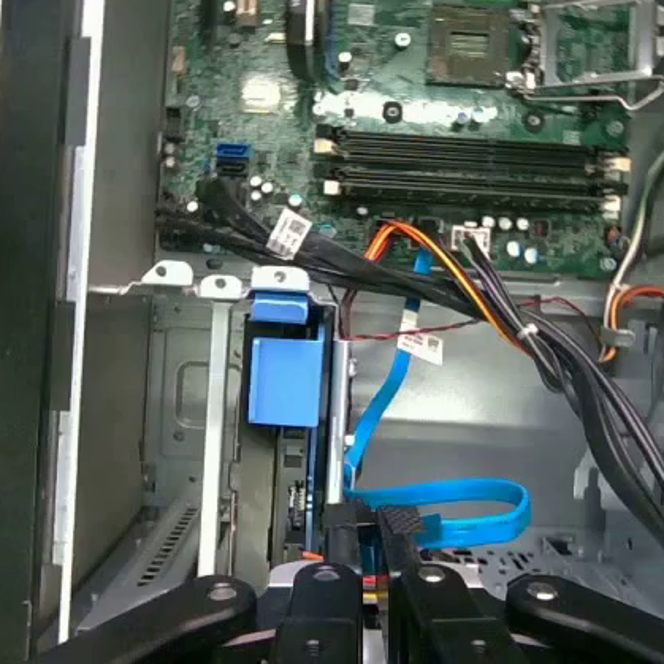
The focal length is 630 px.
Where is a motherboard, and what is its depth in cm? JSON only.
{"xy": [360, 46], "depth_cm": 33.2}
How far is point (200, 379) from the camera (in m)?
0.345
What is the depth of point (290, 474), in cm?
19.5
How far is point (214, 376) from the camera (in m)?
0.193
